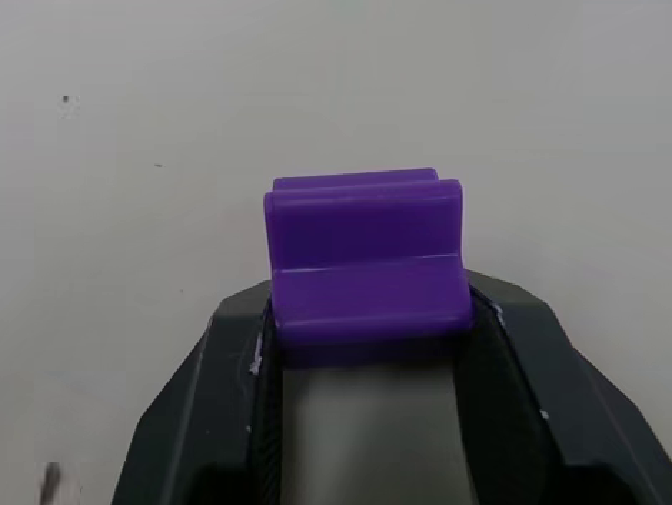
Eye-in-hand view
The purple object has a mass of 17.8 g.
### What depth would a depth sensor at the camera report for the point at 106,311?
about 102 mm

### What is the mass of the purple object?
17.8 g

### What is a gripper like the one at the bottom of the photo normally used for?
Grasping and holding objects.

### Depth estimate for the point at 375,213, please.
about 83 mm

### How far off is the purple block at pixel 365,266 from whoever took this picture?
about 86 mm

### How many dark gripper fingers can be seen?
There are two dark gripper fingers.

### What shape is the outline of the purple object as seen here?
Its outline is roughly rectangular, with rounded corners.

